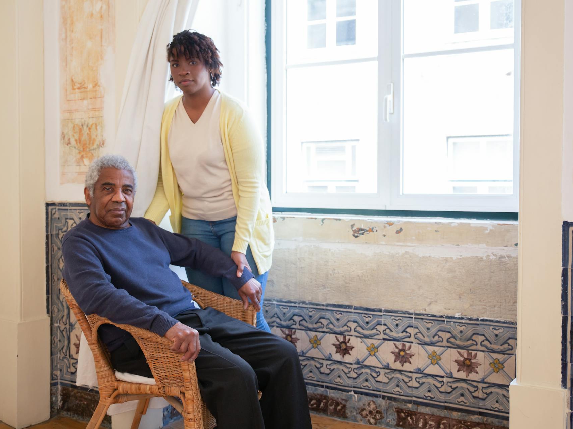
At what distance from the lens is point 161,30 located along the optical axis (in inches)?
94.4

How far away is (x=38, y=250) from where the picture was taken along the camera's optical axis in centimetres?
275

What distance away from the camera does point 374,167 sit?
2.80 meters

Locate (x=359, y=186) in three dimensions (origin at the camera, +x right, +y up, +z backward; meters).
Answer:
(0.39, 0.15, -2.85)

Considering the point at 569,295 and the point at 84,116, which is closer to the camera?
the point at 569,295

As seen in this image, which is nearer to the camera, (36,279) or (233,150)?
(233,150)

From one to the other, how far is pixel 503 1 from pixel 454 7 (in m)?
0.23

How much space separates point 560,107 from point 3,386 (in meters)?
2.83

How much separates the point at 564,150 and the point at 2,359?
2.74 metres

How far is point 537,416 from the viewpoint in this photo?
1.78 meters

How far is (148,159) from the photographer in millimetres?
2319

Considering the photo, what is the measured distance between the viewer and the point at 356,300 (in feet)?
8.51

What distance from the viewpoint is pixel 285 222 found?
2.77 m

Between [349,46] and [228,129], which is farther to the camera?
[349,46]

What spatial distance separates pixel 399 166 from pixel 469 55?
633 millimetres

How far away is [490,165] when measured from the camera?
256cm

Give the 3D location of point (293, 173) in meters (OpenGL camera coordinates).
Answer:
(0.04, 0.24, -3.03)

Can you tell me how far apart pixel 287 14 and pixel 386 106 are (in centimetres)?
83

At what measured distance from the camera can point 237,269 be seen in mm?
2176

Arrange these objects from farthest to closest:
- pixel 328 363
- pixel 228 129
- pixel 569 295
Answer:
pixel 328 363 → pixel 228 129 → pixel 569 295

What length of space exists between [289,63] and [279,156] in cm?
53

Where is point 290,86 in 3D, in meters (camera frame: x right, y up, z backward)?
(0.02, 0.73, -3.01)

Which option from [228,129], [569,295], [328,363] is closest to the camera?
[569,295]
